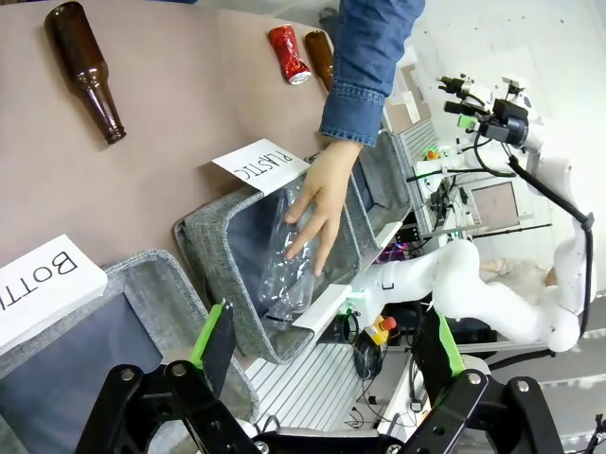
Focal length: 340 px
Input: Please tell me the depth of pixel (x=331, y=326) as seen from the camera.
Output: 0.857m, roughly.
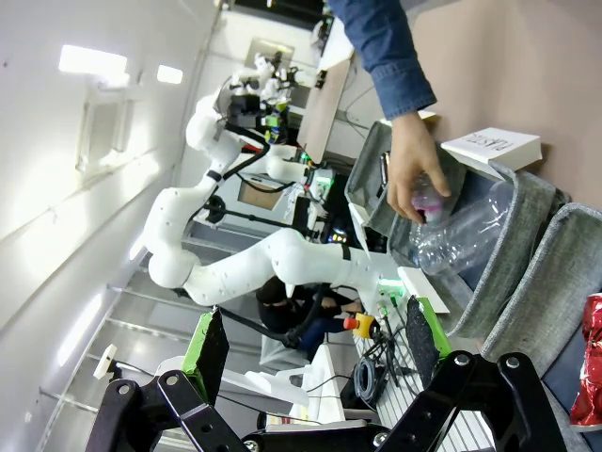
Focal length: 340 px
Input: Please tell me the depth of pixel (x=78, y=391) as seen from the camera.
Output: 2.603m, roughly.
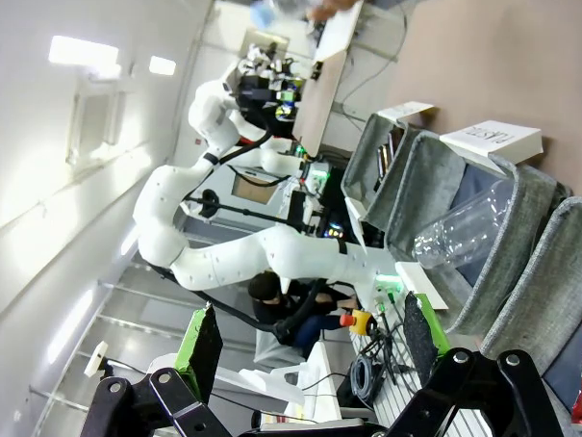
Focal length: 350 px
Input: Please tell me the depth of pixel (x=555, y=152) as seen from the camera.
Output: 0.360m, roughly.
